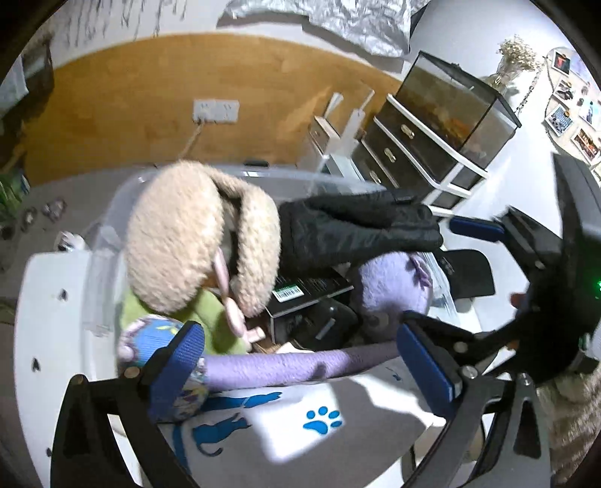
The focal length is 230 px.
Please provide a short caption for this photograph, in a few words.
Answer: Robotic gripper above a bin of plush toys
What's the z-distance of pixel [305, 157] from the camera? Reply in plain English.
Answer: Pixel [305, 157] sits about 35.0 in away.
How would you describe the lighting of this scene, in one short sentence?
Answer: The scene is brightly lit, with strong highlights and distinct shadows on the pale surfaces.
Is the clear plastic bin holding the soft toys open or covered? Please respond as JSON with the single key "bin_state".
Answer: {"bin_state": "open"}
